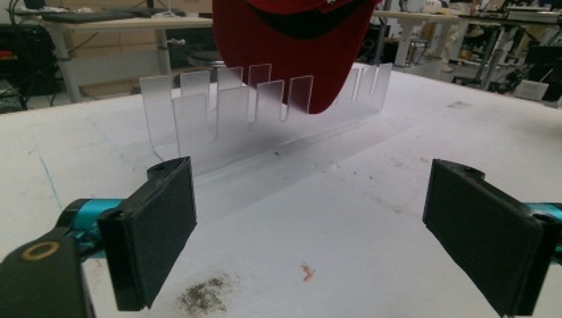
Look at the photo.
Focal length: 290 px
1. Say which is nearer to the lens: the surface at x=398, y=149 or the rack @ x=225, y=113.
The rack @ x=225, y=113
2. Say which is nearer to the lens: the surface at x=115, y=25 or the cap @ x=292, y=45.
The cap @ x=292, y=45
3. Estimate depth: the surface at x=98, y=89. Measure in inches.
89.7 in
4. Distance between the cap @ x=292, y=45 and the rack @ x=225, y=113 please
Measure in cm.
10.1 cm
